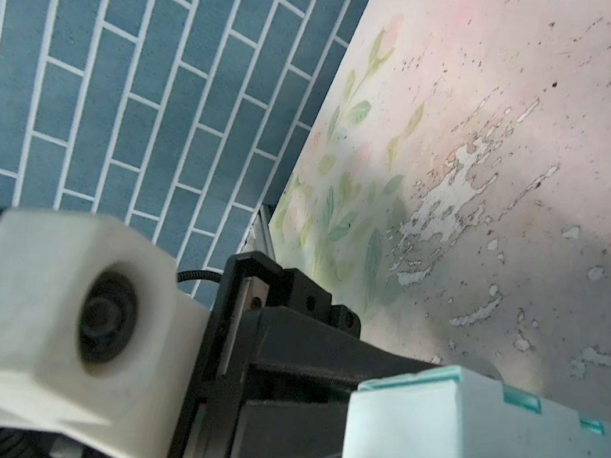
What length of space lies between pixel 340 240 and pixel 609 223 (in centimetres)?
26.0

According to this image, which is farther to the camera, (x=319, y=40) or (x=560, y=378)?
(x=319, y=40)

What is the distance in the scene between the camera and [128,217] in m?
0.664

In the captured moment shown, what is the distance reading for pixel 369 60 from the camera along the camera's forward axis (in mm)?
454

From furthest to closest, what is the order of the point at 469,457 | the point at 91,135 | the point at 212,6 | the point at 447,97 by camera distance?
1. the point at 91,135
2. the point at 212,6
3. the point at 447,97
4. the point at 469,457

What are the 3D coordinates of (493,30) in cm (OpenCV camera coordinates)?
(13.4, -13.3, 26.8)

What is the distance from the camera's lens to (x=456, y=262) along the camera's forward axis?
23.6cm

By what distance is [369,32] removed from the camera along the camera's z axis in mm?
478

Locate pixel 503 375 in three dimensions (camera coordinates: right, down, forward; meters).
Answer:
(0.101, 0.071, 0.180)

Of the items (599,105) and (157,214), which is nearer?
(599,105)

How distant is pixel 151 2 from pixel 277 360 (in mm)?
530

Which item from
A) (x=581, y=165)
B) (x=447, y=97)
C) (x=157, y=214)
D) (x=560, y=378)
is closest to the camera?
(x=560, y=378)

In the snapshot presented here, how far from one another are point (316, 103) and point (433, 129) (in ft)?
1.150

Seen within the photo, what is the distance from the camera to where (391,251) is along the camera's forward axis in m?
0.307

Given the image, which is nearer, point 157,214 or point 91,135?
point 91,135

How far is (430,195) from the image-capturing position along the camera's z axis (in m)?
0.281

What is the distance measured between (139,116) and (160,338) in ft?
1.831

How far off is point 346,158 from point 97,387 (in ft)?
1.237

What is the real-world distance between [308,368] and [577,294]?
0.417ft

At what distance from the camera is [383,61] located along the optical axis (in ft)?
1.380

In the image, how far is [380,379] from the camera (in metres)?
0.111

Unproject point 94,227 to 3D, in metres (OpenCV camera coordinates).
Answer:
(-0.038, 0.000, 0.085)

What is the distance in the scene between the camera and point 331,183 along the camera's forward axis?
0.455 metres
